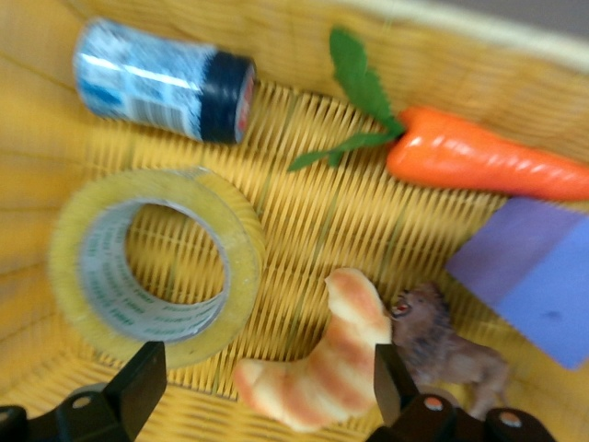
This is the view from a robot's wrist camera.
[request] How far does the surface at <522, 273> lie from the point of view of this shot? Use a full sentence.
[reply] In this image, the depth of the surface at <522, 273> is roughly 17.5 centimeters.
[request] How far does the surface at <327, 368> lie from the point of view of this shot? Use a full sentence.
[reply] In this image, the depth of the surface at <327, 368> is roughly 21.5 centimeters.
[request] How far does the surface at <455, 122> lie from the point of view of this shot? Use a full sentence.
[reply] In this image, the depth of the surface at <455, 122> is roughly 19.0 centimeters.
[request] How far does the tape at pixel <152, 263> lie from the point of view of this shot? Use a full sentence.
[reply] In this image, the depth of the tape at pixel <152, 263> is roughly 24.1 centimeters.
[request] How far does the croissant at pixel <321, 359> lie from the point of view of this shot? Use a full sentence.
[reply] In this image, the depth of the croissant at pixel <321, 359> is roughly 21.9 centimeters.
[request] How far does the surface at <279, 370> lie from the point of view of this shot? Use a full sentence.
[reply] In this image, the depth of the surface at <279, 370> is roughly 23.4 centimeters.
